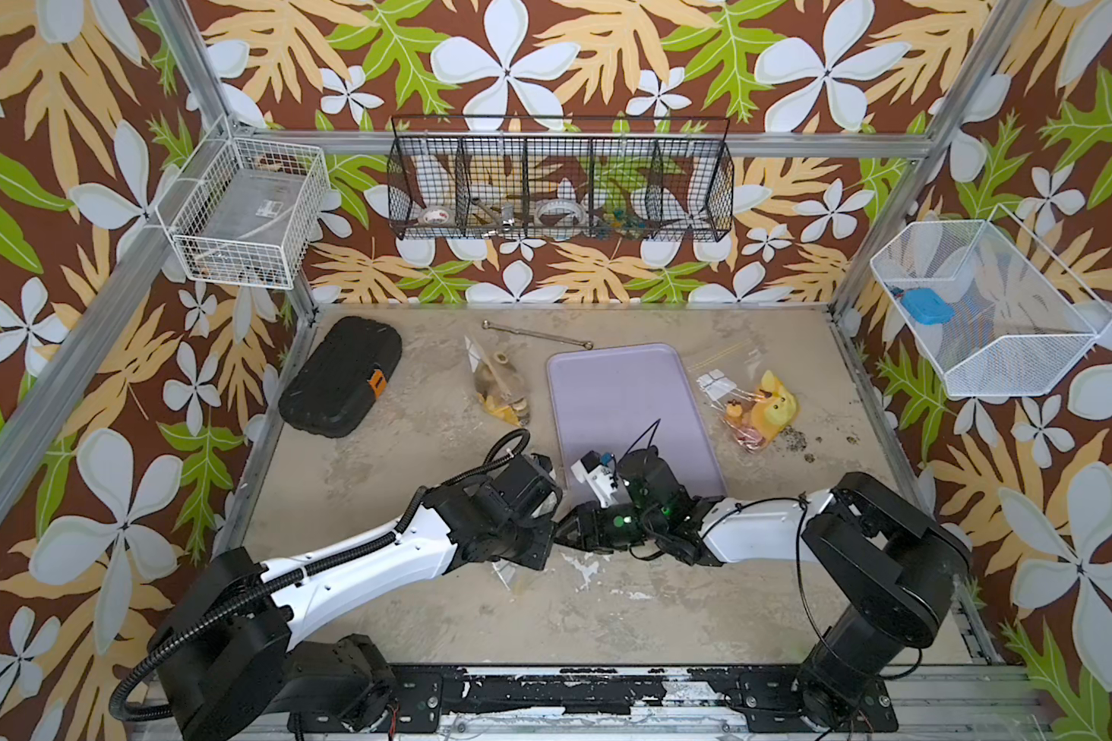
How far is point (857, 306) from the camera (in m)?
1.225
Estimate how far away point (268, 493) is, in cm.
95.4
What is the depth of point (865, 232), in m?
1.121
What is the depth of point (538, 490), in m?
0.659
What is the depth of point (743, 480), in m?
0.969
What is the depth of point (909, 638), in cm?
47.1
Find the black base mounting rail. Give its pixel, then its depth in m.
(393, 694), 0.765 m
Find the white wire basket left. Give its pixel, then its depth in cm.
(246, 211), 87.1 cm
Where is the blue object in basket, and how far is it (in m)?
(924, 305), 0.867 m
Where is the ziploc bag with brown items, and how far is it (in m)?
(499, 384), 0.919 m
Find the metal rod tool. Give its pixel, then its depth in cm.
(488, 324), 120.0 cm
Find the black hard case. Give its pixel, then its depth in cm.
(349, 368), 104.8 cm
